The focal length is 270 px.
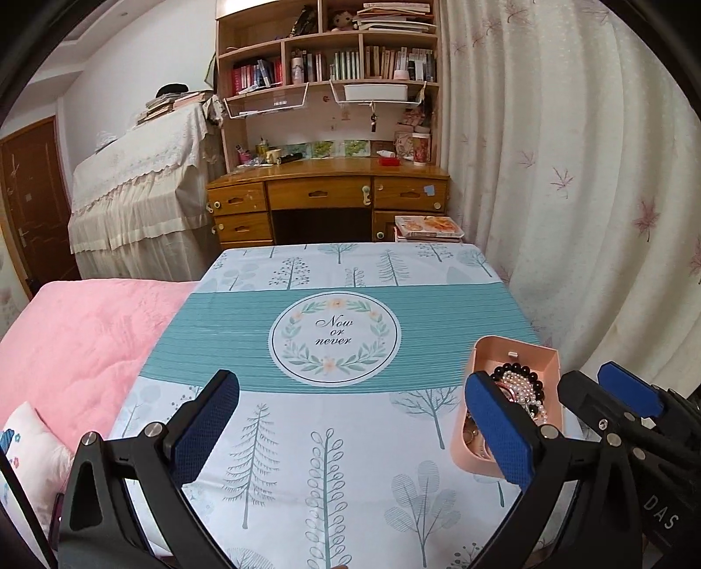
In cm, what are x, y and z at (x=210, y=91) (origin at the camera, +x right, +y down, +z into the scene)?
(-76.6, -114.0, 101.3)

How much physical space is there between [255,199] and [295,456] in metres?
1.200

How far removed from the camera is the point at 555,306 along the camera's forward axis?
46.4 cm

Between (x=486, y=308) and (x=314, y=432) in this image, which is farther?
(x=486, y=308)

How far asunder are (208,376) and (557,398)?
47.5 centimetres

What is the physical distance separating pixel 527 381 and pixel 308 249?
536 millimetres

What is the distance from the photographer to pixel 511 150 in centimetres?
54.2

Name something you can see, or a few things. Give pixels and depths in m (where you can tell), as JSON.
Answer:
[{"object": "wooden desk", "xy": [327, 193], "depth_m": 1.156}, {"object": "tabletop", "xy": [333, 455], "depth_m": 0.259}, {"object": "pink bed cover", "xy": [75, 342]}, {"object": "bookshelf", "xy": [333, 61]}]

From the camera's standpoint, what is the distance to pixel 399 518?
196 mm

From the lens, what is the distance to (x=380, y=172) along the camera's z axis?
1.085 meters

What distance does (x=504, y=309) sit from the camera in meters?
0.438

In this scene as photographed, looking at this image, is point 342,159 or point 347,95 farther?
point 342,159

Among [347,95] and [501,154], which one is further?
[347,95]

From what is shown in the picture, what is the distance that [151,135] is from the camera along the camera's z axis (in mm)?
1056

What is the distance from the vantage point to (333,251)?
626 mm

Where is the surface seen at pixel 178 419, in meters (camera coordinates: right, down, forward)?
(-0.056, 0.040, 0.069)

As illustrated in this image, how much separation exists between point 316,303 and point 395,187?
0.849 m

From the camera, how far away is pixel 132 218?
114.8 cm
